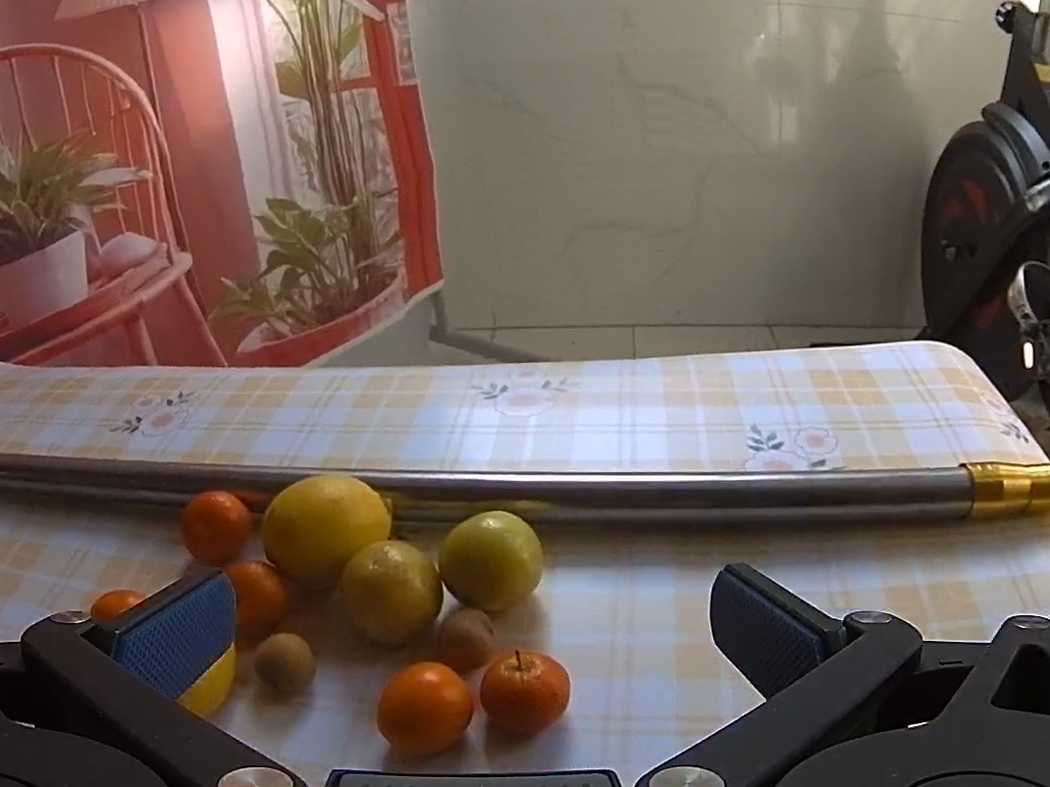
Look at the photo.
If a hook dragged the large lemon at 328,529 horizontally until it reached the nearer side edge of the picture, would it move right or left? Left
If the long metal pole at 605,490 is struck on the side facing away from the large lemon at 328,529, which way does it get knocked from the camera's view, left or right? Left
